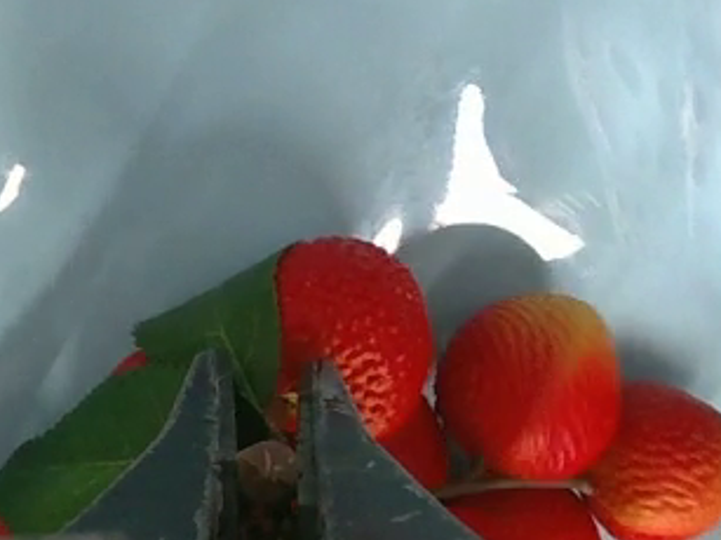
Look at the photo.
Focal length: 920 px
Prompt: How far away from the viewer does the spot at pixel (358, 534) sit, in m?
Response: That's 0.081 m.

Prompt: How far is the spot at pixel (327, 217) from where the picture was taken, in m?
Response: Estimated at 0.195 m.

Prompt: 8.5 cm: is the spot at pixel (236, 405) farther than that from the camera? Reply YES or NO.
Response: YES.

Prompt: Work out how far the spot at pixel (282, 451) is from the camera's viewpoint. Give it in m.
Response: Maybe 0.105 m.

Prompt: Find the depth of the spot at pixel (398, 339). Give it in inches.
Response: 6.5 in, roughly.

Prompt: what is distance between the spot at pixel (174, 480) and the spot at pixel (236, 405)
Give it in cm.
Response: Best guess: 3.0 cm.

